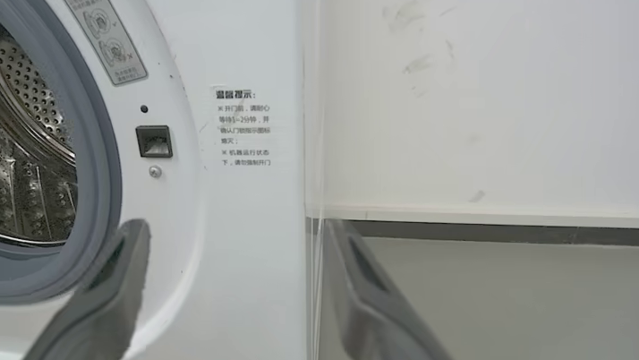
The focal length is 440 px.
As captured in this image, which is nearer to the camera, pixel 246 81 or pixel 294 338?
pixel 246 81

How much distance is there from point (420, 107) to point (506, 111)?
0.474 ft

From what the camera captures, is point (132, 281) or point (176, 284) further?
point (176, 284)

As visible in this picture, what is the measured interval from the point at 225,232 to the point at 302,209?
0.182ft

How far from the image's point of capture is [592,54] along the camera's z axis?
806mm

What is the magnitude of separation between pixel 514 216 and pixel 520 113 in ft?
0.697

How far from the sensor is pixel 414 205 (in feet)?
3.180

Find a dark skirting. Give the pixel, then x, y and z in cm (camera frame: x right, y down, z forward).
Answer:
(509, 230), at (37.9, 10.5, 97.6)

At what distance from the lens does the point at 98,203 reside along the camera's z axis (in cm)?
30.4

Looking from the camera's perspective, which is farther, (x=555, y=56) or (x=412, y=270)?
(x=412, y=270)

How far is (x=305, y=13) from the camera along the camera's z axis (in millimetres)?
242

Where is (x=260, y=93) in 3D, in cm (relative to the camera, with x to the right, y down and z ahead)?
(-3.3, -4.8, 24.5)

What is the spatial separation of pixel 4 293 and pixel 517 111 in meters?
0.839

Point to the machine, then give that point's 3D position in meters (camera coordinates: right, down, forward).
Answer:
[241, 338], at (-0.061, 0.126, 0.340)

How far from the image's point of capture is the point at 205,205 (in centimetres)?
28.2

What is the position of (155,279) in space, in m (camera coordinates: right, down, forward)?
(-0.132, 0.081, 0.338)

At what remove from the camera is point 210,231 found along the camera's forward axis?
0.955 feet

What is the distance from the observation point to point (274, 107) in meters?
0.249

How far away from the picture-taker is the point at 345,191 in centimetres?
96.9
